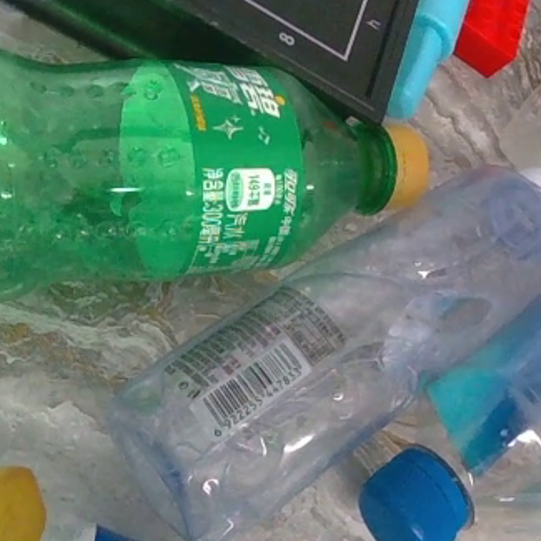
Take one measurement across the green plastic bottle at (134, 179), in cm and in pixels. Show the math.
Physical size ≈ 5.6 cm
Edges: (134, 60), (134, 280)
Size in pixels = 280 - 60 = 220 px
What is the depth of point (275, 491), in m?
0.17
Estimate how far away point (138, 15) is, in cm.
20.1
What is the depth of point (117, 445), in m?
0.18
